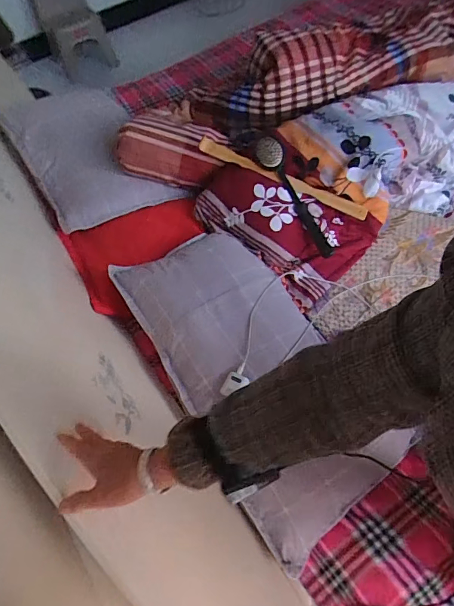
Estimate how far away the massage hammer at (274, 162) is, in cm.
102.1
